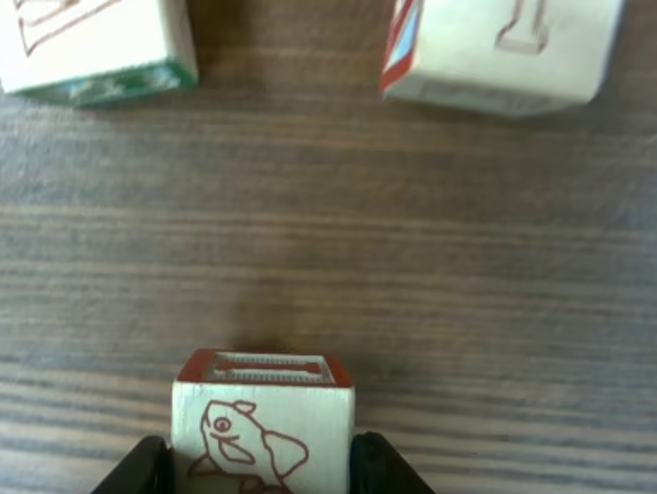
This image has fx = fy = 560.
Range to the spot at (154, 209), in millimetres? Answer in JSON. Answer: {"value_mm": 120}
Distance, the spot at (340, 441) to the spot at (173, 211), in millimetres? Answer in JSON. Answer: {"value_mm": 63}
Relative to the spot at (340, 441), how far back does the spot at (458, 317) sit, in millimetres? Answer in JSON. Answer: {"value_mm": 43}
